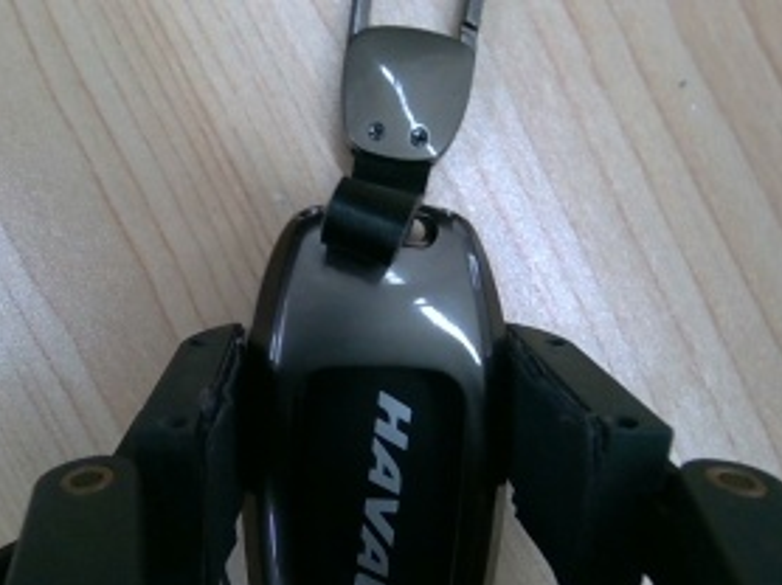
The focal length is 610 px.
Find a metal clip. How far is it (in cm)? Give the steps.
Pixel: (409, 63)
Edge pixels: (344, 67), (467, 84)
Apparent size = √((467 - 344)² + (84 - 67)²) = 124 px
True size ≈ 2.0 cm
Depth = focal length × true size / apparent size = 610 × 2.0 / 124 = 9.8 cm
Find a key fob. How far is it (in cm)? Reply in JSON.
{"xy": [375, 338], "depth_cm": 8.1}
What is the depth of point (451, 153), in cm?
10.7
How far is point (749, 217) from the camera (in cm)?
10.7
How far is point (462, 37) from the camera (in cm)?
10.3
